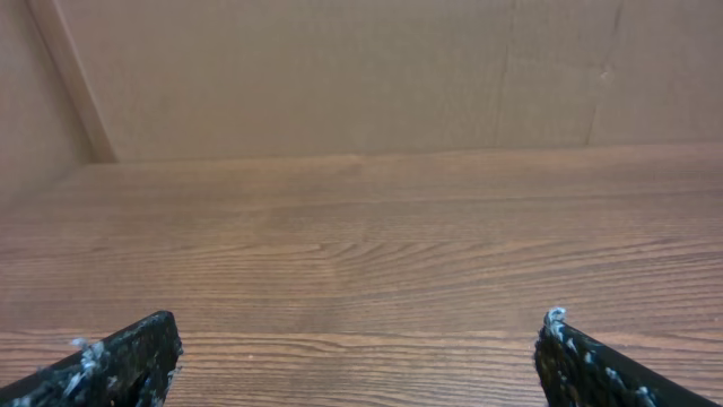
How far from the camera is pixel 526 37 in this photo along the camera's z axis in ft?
1.720

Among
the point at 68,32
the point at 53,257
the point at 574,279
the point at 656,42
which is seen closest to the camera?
the point at 574,279

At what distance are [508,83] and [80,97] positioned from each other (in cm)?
70.4

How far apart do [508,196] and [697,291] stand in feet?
0.679

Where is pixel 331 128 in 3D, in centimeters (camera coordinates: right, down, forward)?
(-5.2, -12.5, 60.9)

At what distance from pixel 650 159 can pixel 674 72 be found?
134 mm

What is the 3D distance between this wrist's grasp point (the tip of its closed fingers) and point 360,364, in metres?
0.201

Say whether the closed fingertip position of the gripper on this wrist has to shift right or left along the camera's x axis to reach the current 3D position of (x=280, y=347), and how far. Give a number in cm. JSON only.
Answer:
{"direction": "left", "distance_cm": 6.5}

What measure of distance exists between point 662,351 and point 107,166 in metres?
0.801

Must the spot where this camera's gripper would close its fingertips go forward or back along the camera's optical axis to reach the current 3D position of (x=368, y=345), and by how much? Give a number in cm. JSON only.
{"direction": "forward", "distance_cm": 19.6}

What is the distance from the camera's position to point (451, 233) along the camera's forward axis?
16.17 inches

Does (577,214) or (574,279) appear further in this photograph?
(577,214)

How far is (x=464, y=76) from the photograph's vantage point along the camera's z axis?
555mm

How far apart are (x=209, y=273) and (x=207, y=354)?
0.106m

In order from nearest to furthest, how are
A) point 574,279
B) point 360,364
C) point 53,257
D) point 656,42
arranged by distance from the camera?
point 360,364 < point 574,279 < point 53,257 < point 656,42

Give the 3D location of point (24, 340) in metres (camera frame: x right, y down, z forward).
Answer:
(-0.296, 0.120, 0.318)

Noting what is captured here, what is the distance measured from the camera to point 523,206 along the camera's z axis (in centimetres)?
44.9

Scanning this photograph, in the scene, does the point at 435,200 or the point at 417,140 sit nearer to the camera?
the point at 435,200

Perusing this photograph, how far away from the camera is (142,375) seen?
0.081 meters

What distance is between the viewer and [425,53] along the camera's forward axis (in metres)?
0.544

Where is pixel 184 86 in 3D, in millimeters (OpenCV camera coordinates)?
(-288, -190, 590)

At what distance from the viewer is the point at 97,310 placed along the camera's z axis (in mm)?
345

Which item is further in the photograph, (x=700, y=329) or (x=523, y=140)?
(x=523, y=140)

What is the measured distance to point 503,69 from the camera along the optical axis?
547 mm

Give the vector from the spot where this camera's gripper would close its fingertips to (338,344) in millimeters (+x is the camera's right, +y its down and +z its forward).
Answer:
(-19, 78, 198)

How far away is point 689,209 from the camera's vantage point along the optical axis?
0.418 metres

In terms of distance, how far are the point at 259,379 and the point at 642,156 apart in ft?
1.970
